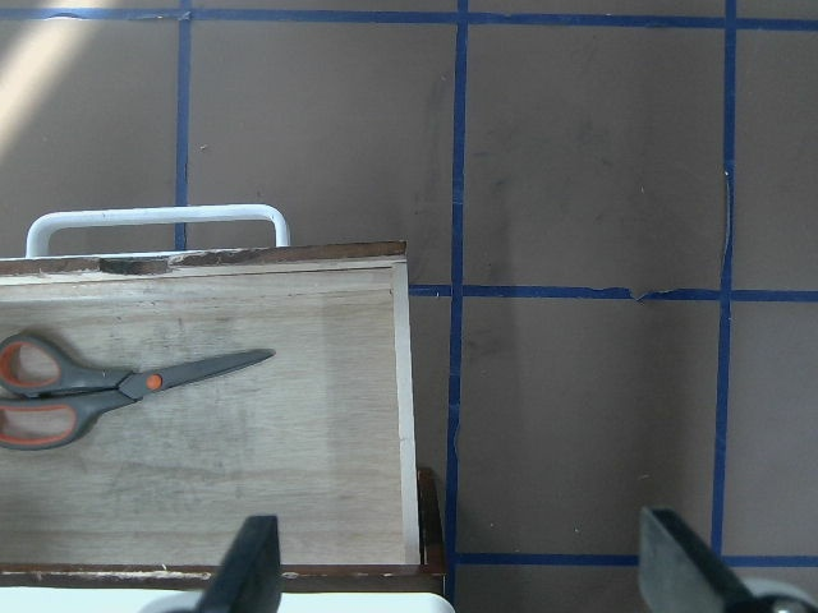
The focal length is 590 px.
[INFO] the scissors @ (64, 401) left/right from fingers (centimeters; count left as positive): +24.2
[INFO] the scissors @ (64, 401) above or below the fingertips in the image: above
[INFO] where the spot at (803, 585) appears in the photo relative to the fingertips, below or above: below
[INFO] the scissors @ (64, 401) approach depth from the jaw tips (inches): 8.8
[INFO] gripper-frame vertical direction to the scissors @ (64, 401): down
